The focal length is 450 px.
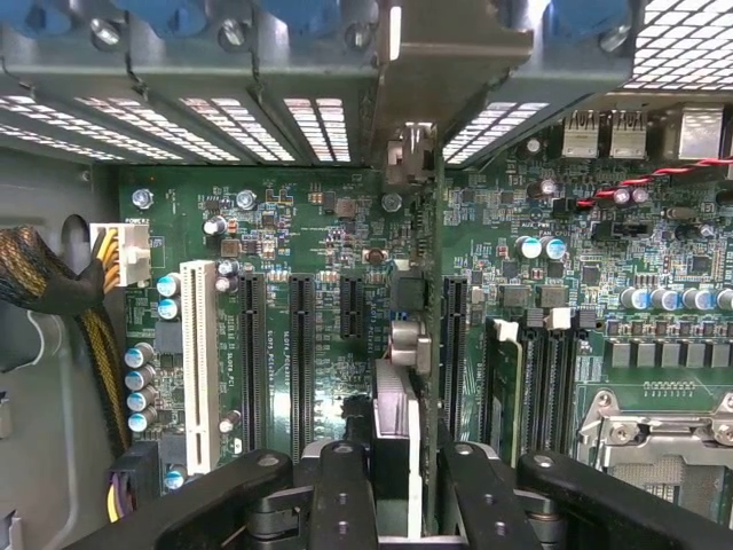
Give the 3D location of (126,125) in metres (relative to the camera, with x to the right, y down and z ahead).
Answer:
(-0.059, -0.038, 0.110)

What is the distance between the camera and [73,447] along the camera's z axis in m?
0.166

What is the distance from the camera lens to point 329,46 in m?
0.073

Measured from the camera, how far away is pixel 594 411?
19.1 centimetres

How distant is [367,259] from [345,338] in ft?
0.111

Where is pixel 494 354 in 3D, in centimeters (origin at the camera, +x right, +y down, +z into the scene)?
(5.2, 3.0, 18.1)

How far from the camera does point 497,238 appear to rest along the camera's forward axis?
184 millimetres

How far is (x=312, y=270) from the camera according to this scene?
0.607 feet

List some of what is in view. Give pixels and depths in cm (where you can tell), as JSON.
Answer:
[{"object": "gpu", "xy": [399, 413]}, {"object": "processor socket", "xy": [657, 430], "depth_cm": 19.0}, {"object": "green motherboard", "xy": [298, 229], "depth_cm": 18.3}]

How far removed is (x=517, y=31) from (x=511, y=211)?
0.123 m

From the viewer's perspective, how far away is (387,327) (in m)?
0.188

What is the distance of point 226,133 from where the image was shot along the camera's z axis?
121mm

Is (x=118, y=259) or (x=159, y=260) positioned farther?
(x=159, y=260)

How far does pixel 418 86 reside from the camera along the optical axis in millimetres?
80

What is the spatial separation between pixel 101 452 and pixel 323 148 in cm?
15.2

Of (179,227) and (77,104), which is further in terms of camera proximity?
(179,227)

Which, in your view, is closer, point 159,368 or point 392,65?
point 392,65

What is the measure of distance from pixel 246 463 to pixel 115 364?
10.6 cm
